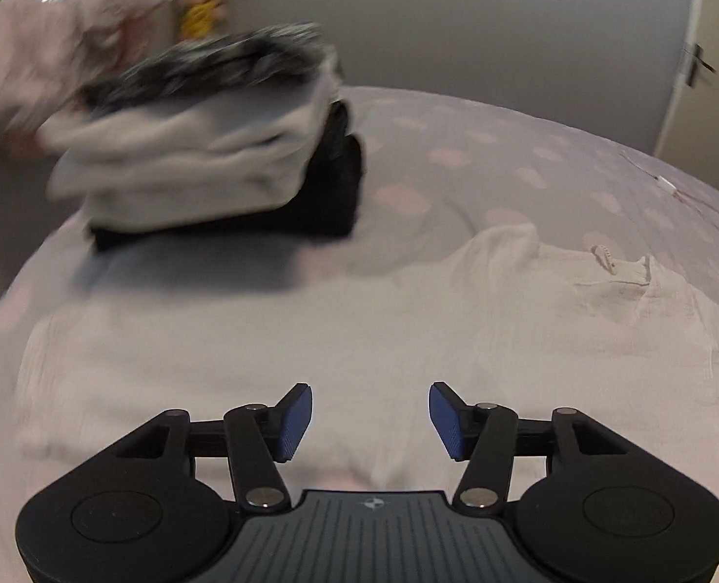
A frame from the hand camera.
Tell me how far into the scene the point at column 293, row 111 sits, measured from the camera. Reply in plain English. The depth is 0.244 meters.
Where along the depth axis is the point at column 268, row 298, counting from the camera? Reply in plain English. It's 0.327 meters away.
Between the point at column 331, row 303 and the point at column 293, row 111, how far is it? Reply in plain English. My estimate is 0.168 meters.
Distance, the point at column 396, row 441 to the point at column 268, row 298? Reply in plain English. Straight line: 0.172 meters.
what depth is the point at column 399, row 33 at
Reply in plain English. Around 1.390 meters.
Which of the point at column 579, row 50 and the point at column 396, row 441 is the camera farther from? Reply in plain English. The point at column 579, row 50 is the more distant one.
